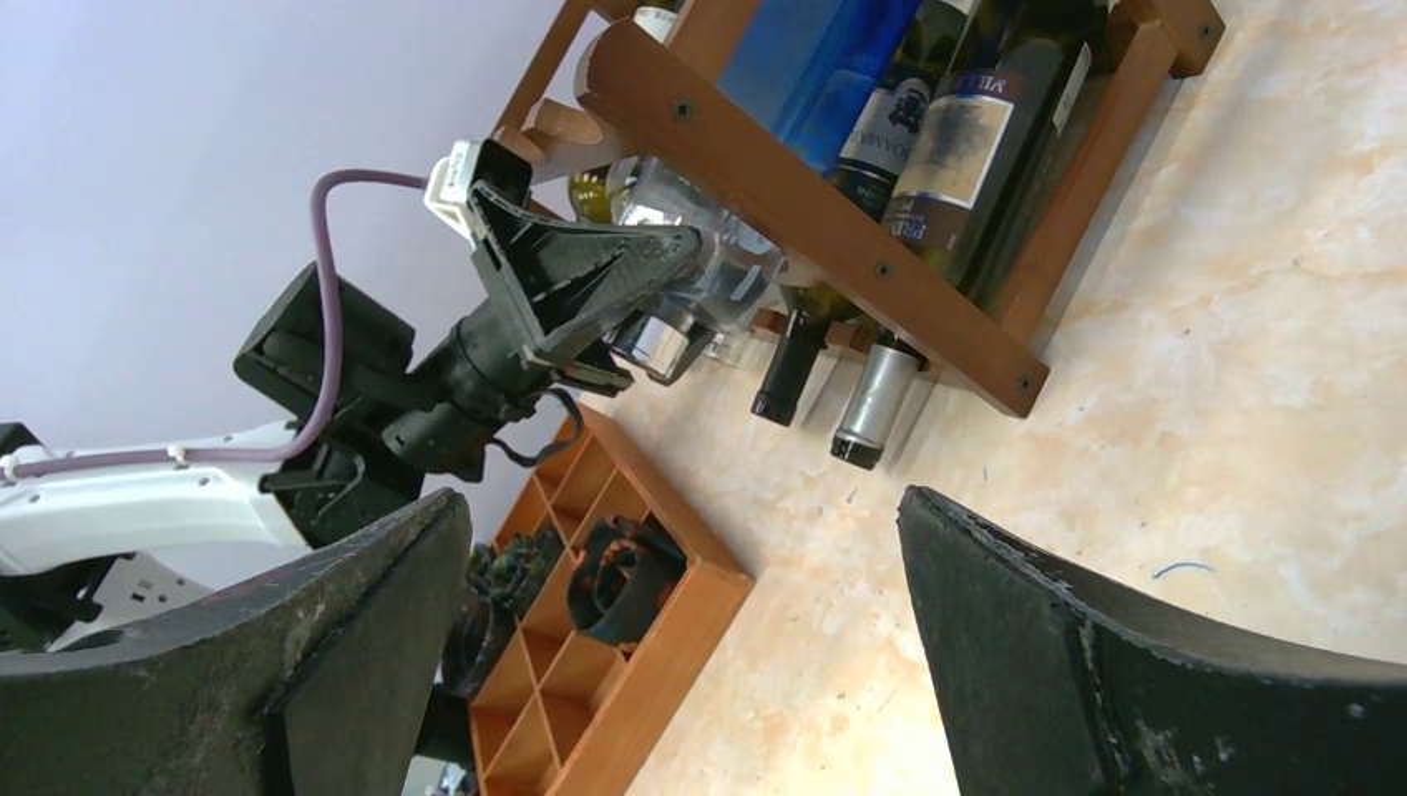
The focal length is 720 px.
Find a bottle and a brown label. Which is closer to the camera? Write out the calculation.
Bottle: pixel (876, 148), depth ~ 44.5 cm
Brown label: pixel (969, 115), depth ~ 37.7 cm
Comparison: 37.7 < 44.5
Closer: brown label
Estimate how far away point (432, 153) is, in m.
0.789
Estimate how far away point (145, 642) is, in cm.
7.1
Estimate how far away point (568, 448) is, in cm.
75.4
